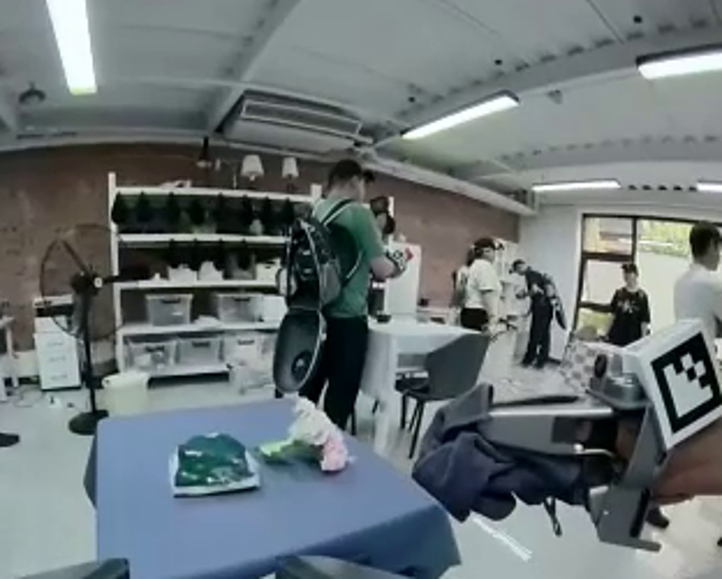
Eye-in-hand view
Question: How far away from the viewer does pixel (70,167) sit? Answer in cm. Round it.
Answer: About 283 centimetres from the camera.

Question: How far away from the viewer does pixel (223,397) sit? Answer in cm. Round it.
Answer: About 282 centimetres from the camera.

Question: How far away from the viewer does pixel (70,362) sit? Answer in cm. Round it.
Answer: About 243 centimetres from the camera.

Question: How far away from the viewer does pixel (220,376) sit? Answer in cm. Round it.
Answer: About 338 centimetres from the camera.

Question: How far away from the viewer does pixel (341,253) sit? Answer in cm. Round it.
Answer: About 195 centimetres from the camera.

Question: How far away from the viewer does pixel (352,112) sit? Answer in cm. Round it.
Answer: About 389 centimetres from the camera.

